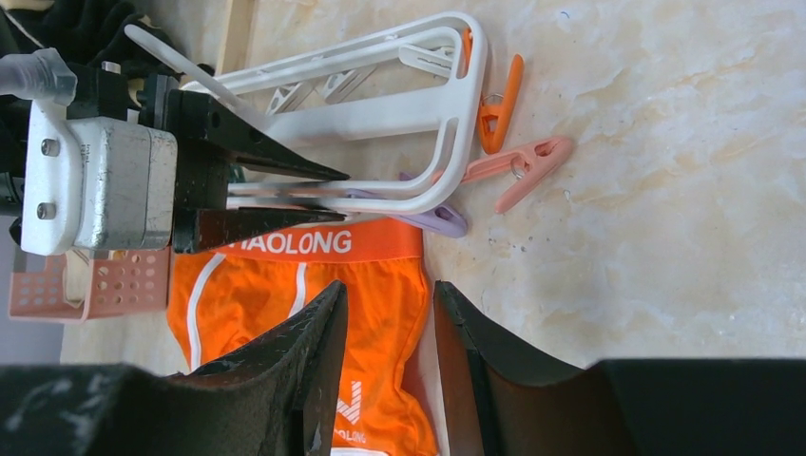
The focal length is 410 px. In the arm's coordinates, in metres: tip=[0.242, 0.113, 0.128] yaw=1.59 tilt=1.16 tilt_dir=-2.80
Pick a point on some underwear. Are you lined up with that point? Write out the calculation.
Underwear: at (244, 285)
Spot straight below the gripper: (512, 295)
Error right in the image ≈ -0.236 m
Error up in the image ≈ 0.012 m
Image right, in the arm's axes = (cos(yaw), sin(yaw)) = (cos(1.59), sin(1.59)) = (-0.019, 1.000)
Image up, in the arm's axes = (-sin(yaw), cos(yaw)) = (-1.000, -0.019)
Move = error right × image right + error up × image up = -0.236 × (-0.019, 1.000) + 0.012 × (-1.000, -0.019) = (-0.008, -0.236) m
Goal = tip + move = (0.242, 0.113) + (-0.008, -0.236) = (0.234, -0.123) m
Distance to move = √((-0.008)² + (-0.236)²) = 0.236 m
Lined up (within 0.02 m)? 0.236 ≥ 0.02, so no
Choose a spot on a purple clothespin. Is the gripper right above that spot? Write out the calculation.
Purple clothespin: at (440, 220)
Spot straight below the gripper: (512, 295)
Error right in the image ≈ -0.035 m
Error up in the image ≈ 0.046 m
Image right, in the arm's axes = (cos(yaw), sin(yaw)) = (cos(1.59), sin(1.59)) = (-0.019, 1.000)
Image up, in the arm's axes = (-sin(yaw), cos(yaw)) = (-1.000, -0.019)
Move = error right × image right + error up × image up = -0.035 × (-0.019, 1.000) + 0.046 × (-1.000, -0.019) = (-0.045, -0.036) m
Goal = tip + move = (0.242, 0.113) + (-0.045, -0.036) = (0.197, 0.077) m
Distance to move = √((-0.045)² + (-0.036)²) = 0.058 m
Lined up (within 0.02 m)? 0.058 ≥ 0.02, so no
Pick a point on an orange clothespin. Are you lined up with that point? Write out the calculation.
Orange clothespin: at (493, 111)
Spot straight below the gripper: (512, 295)
Error right in the image ≈ 0.002 m
Error up in the image ≈ 0.109 m
Image right, in the arm's axes = (cos(yaw), sin(yaw)) = (cos(1.59), sin(1.59)) = (-0.019, 1.000)
Image up, in the arm's axes = (-sin(yaw), cos(yaw)) = (-1.000, -0.019)
Move = error right × image right + error up × image up = 0.002 × (-0.019, 1.000) + 0.109 × (-1.000, -0.019) = (-0.109, 0.000) m
Goal = tip + move = (0.242, 0.113) + (-0.109, 0.000) = (0.133, 0.113) m
Distance to move = √((-0.109)² + 0.000²) = 0.109 m
Lined up (within 0.02 m)? 0.109 ≥ 0.02, so no
